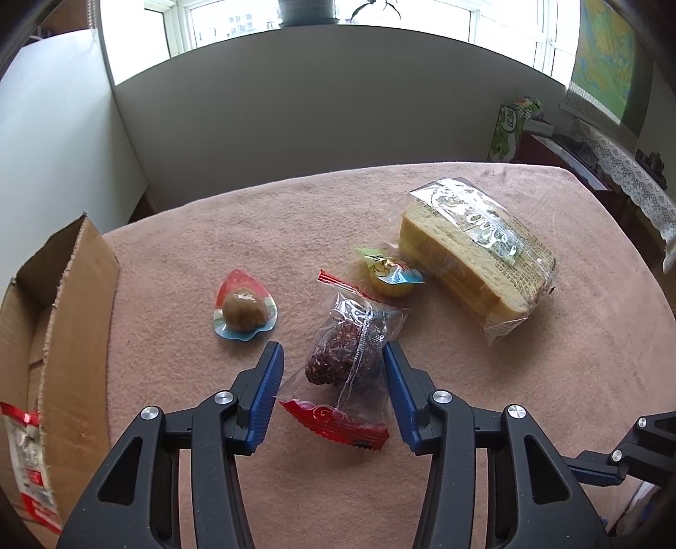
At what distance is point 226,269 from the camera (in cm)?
17.6

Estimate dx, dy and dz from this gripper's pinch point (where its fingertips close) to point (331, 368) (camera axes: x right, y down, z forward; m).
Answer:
(-0.001, 0.002, -0.026)

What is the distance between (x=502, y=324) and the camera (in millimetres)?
115

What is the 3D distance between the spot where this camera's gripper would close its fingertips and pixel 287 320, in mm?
35

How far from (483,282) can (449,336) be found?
3.7cm

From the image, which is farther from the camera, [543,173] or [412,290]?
[543,173]

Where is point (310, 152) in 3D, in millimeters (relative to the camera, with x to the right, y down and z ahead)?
(-62, -342, 633)

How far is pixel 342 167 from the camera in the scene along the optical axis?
693 mm

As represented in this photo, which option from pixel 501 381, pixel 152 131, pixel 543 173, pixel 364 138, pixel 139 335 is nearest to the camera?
pixel 501 381

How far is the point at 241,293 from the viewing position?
0.471ft

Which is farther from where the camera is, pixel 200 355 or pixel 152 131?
pixel 152 131

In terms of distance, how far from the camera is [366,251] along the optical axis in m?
0.166

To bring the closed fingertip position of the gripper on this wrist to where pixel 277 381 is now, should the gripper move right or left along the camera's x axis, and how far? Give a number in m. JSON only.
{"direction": "left", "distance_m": 0.024}

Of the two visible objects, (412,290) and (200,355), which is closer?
(200,355)

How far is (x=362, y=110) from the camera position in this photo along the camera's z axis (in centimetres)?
56.5

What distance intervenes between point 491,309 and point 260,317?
129 mm

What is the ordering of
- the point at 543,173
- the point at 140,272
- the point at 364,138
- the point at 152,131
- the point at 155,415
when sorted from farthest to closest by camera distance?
the point at 364,138, the point at 152,131, the point at 543,173, the point at 140,272, the point at 155,415

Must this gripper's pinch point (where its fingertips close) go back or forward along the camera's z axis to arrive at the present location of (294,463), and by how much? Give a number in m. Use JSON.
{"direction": "back", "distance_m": 0.030}

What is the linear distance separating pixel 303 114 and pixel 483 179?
19.31 inches

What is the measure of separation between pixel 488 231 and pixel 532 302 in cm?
5.1

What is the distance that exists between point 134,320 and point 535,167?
0.509 m

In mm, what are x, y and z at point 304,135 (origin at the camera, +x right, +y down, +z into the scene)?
(-73, -373, 591)

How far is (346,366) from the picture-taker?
4.14 inches

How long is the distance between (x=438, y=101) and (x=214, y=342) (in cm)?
78.6

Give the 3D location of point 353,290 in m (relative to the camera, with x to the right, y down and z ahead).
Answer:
(0.011, 0.005, 0.135)

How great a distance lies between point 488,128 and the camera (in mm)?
650

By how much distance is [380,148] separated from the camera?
66.6 cm
